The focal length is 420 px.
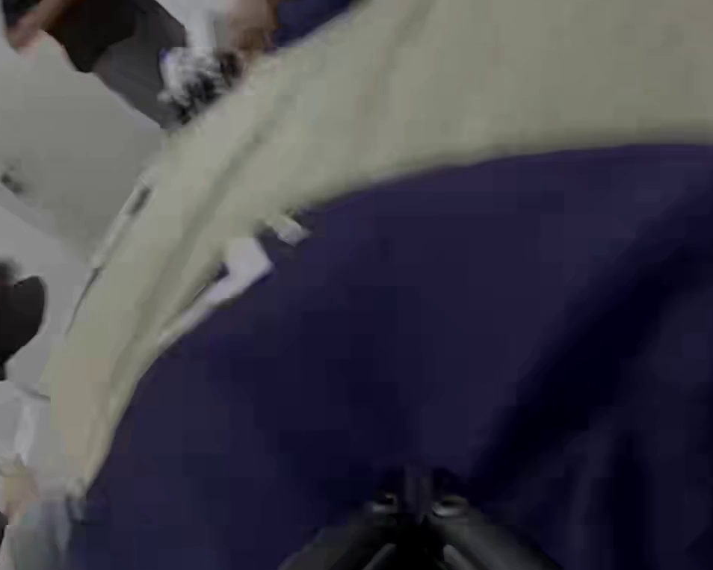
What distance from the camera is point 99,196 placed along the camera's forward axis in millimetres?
1941

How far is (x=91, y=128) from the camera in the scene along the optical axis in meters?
1.880

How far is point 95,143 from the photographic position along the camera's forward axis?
1904 millimetres

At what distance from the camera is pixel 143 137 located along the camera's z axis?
6.907 feet

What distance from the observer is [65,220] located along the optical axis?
1817mm

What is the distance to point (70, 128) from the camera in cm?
179.6
